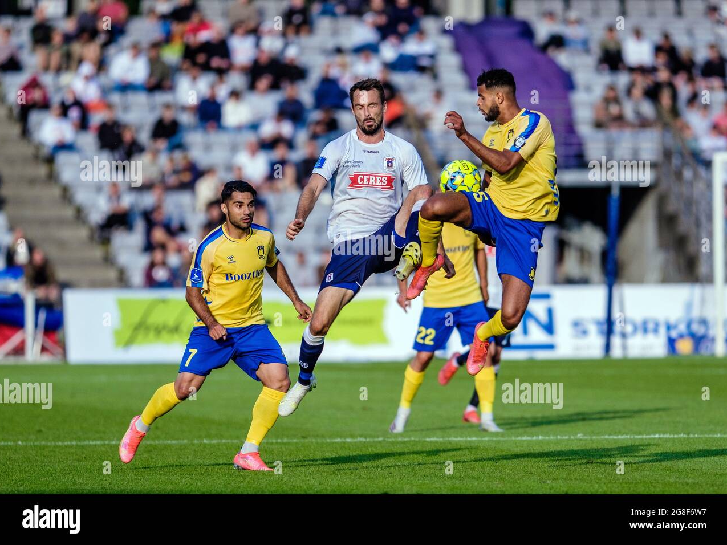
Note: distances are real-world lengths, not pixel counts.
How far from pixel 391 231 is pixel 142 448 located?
3015 millimetres

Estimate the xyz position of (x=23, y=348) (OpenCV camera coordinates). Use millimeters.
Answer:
(-6230, 1385, 22973)

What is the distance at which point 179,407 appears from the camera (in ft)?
49.5

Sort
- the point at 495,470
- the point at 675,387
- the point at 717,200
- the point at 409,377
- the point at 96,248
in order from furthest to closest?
the point at 96,248 → the point at 717,200 → the point at 675,387 → the point at 409,377 → the point at 495,470

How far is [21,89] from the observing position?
92.2 feet

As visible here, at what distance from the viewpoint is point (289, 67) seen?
2819cm

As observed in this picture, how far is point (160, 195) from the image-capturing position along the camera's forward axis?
2517cm

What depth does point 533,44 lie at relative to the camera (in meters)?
30.3

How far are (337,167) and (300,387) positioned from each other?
5.79ft

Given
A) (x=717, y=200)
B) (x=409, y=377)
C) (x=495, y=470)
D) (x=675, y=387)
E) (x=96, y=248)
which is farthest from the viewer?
(x=96, y=248)

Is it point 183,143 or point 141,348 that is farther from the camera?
point 183,143

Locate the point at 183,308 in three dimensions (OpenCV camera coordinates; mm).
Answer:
(-3202, 643, 22268)

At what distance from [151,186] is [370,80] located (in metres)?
16.7

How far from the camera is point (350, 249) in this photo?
994 cm

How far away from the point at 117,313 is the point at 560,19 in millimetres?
15390

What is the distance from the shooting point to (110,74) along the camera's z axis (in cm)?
2825

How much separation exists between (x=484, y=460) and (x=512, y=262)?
160 cm

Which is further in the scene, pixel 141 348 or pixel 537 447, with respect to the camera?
pixel 141 348

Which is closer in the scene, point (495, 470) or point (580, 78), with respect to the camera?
point (495, 470)

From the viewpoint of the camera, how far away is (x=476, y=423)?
1315cm

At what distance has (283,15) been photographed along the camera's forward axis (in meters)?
30.5

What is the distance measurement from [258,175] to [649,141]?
27.8 ft

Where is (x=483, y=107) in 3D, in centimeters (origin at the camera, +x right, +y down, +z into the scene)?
(92, -126, 958)
